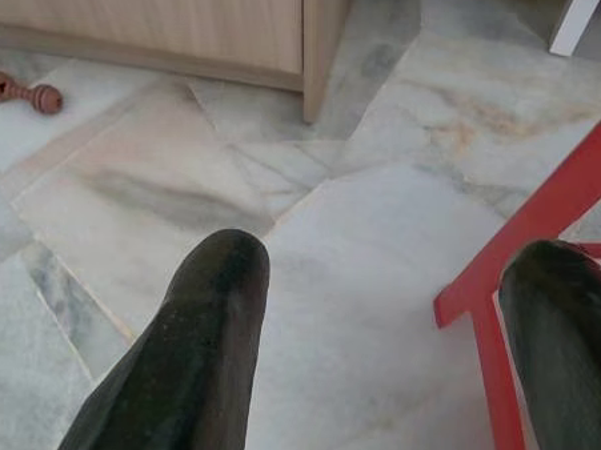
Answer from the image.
What distance separates the surface at (540, 76) from the camera?
A) 4210 millimeters B) 1916 millimeters C) 872 millimeters
C) 872 millimeters
Range to the surface at (572, 293)?
A) 35 millimeters B) 77 millimeters
B) 77 millimeters
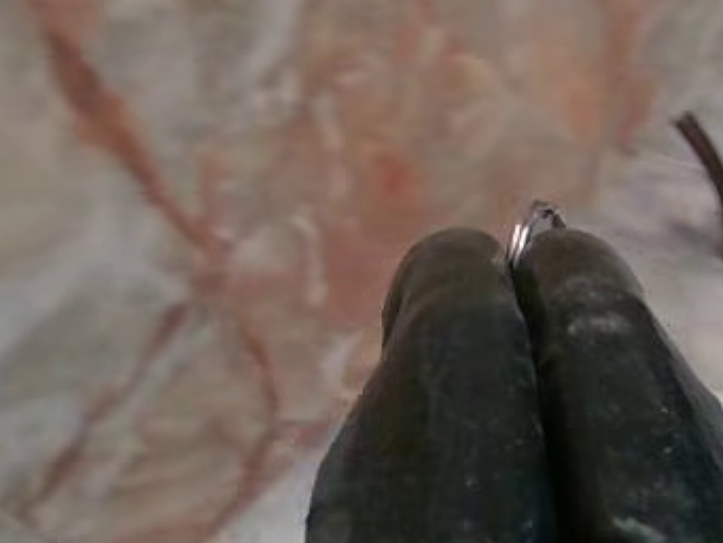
What distance separates the surface at (418, 45) from the camera?
A) 473 millimeters B) 318 millimeters
A) 473 millimeters
Range to the surface at (615, 107)?
A) 390 millimeters B) 657 millimeters
B) 657 millimeters
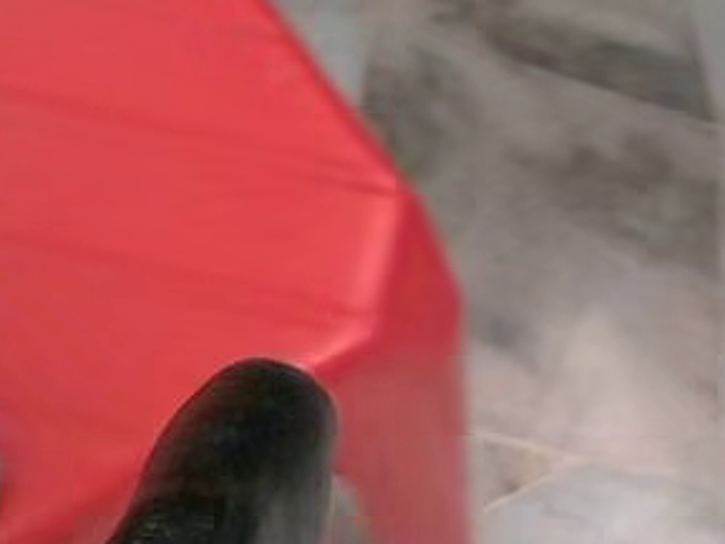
What distance separates the surface at (366, 497) from the camera?
A) 382 millimeters B) 704 millimeters C) 207 millimeters
A) 382 millimeters
Range to the surface at (195, 36)?
A) 552 millimeters B) 358 millimeters C) 232 millimeters
B) 358 millimeters
